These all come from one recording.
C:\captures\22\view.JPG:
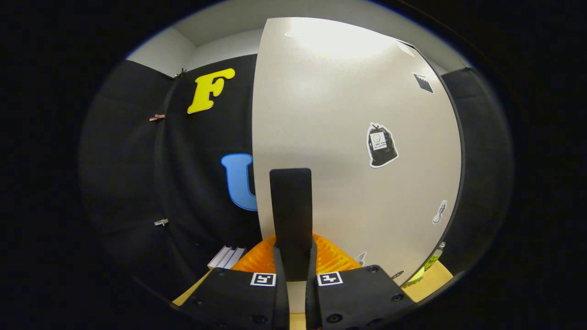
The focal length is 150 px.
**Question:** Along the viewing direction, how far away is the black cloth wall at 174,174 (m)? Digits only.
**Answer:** 0.590

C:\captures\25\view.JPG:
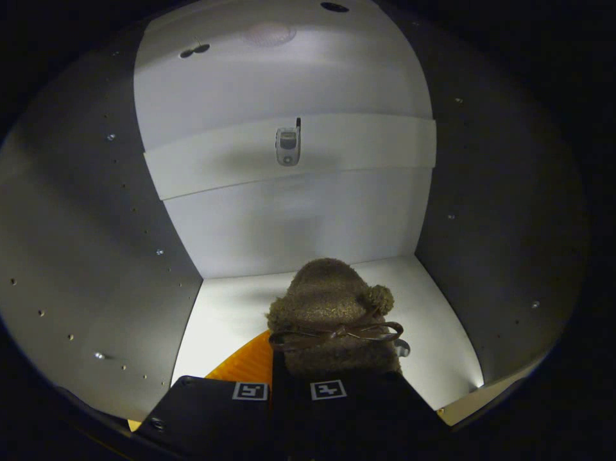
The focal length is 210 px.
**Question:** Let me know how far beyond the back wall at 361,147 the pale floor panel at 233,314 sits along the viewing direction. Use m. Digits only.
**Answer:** 0.031

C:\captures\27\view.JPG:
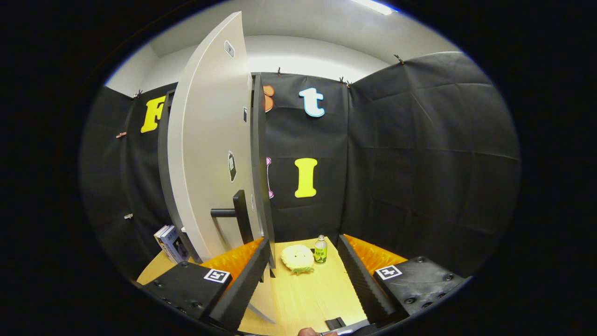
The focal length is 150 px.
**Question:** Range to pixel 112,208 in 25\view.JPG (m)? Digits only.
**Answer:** 0.133

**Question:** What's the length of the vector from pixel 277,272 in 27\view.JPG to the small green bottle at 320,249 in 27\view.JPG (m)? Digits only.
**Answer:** 0.250

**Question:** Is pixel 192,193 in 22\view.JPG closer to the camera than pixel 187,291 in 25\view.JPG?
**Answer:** No

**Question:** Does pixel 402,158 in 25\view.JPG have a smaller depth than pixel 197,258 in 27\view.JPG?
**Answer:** Yes

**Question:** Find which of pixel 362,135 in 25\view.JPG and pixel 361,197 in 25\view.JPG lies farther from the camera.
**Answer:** pixel 361,197 in 25\view.JPG

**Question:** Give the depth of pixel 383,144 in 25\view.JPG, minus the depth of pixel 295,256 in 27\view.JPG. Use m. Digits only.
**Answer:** -0.433

